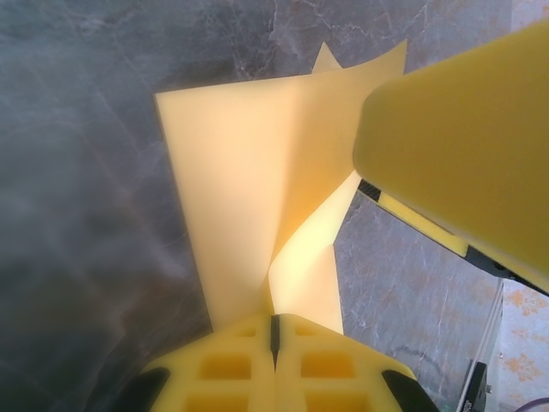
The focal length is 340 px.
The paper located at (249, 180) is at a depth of 8.9 cm.
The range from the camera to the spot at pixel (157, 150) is 7.0 cm.
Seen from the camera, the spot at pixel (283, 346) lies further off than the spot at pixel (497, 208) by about 3.2 cm.
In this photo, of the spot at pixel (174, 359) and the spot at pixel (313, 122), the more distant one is the spot at pixel (313, 122).
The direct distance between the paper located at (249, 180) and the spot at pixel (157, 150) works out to 2.7 cm.
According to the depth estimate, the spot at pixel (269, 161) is 9.4 cm from the camera.
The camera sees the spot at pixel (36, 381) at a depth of 5.6 cm.
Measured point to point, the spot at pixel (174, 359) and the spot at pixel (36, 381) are 2.3 cm apart.
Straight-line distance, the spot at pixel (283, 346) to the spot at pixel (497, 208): 5.0 cm.
